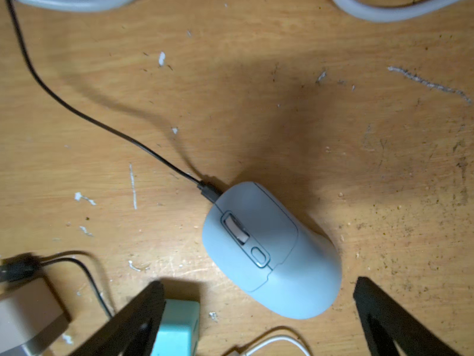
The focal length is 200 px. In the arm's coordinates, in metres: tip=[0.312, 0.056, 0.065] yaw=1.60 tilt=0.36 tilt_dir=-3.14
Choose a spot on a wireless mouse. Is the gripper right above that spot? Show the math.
Wireless mouse: pixel (280, 261)
Where the gripper would land: (255, 261)
Gap right in the picture ≈ 0.014 m
Gap up in the picture ≈ 0.002 m
Picture right, in the arm's axes = (cos(yaw), sin(yaw)) = (cos(1.60), sin(1.60)) = (-0.029, 1.000)
Picture up, in the arm's axes = (-sin(yaw), cos(yaw)) = (-1.000, -0.029)
Move = gap right × picture right + gap up × picture up = 0.014 × (-0.029, 1.000) + 0.002 × (-1.000, -0.029) = (-0.002, 0.014) m
Target = tip + move = (0.312, 0.056) + (-0.002, 0.014) = (0.310, 0.070) m
Length of the move = √((-0.002)² + 0.014²) = 0.014 m
Lined up (within 0.02 m)? 0.014 < 0.02, so yes
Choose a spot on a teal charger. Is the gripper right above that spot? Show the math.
Teal charger: pixel (177, 335)
Where the gripper would land: (255, 261)
Gap right in the picture ≈ -0.052 m
Gap up in the picture ≈ -0.052 m
Picture right, in the arm's axes = (cos(yaw), sin(yaw)) = (cos(1.60), sin(1.60)) = (-0.029, 1.000)
Picture up, in the arm's axes = (-sin(yaw), cos(yaw)) = (-1.000, -0.029)
Move = gap right × picture right + gap up × picture up = -0.052 × (-0.029, 1.000) + (-0.052) × (-1.000, -0.029) = (0.054, -0.050) m
Target = tip + move = (0.312, 0.056) + (0.054, -0.050) = (0.366, 0.006) m
Length of the move = √(0.054² + (-0.050)²) = 0.074 m
Lined up (within 0.02 m)? 0.074 ≥ 0.02, so no
